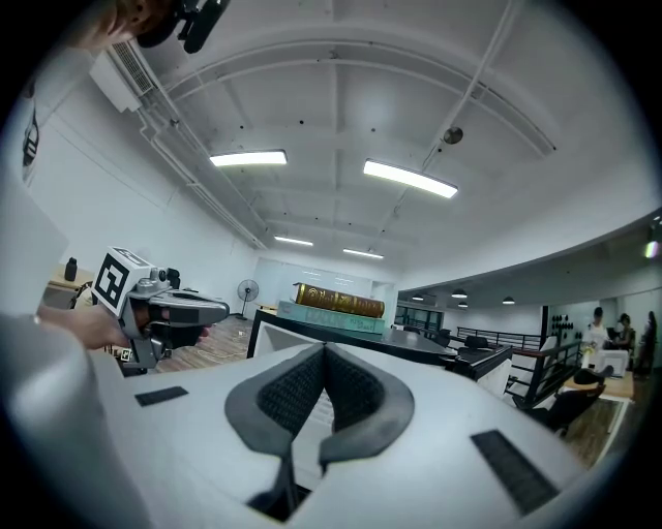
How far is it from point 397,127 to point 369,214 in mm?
2192

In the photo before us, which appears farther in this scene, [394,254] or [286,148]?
[394,254]

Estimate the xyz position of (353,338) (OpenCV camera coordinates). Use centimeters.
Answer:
(4.5, 13.0, 26.0)

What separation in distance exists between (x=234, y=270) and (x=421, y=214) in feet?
16.955

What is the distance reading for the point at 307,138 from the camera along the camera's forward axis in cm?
209.1

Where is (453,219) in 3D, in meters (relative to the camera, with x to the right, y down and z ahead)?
(2.674, -0.976, 2.724)

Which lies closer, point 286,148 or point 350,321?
point 350,321

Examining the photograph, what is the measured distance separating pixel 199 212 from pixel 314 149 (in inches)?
104.04

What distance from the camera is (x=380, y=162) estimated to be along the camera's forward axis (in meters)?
1.490

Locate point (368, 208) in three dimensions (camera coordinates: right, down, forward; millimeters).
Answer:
(967, -1351, 3493)

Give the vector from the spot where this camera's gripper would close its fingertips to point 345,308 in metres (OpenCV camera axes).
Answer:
(0.048, 0.044, 0.235)

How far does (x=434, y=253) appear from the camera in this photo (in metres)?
3.404

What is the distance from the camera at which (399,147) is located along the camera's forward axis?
73.39 inches

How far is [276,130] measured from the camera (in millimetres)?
1972

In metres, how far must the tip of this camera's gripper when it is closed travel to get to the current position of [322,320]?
0.220

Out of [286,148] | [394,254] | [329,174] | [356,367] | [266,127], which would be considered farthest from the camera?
[394,254]

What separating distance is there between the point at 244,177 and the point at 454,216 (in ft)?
15.705

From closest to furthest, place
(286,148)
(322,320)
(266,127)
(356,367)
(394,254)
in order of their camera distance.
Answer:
1. (356,367)
2. (322,320)
3. (266,127)
4. (286,148)
5. (394,254)

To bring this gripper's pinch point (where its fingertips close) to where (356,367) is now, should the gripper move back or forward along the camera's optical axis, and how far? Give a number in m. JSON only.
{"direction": "back", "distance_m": 0.030}

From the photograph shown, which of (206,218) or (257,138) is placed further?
(206,218)

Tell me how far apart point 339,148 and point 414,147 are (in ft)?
3.752

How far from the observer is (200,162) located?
1944mm

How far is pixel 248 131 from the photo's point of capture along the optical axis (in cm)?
196.4

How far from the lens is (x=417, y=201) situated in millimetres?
2809

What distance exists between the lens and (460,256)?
2.570 metres

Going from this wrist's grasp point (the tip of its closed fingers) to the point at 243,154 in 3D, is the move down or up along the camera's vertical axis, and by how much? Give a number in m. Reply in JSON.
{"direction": "up", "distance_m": 1.488}

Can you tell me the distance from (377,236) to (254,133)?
3.892 m
